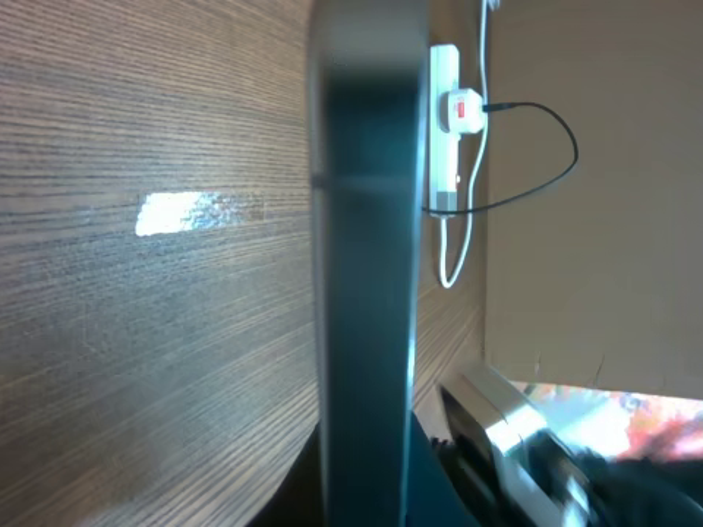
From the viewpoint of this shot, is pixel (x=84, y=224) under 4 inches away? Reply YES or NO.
NO
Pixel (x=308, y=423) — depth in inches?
13.3
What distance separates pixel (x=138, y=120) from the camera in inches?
7.9
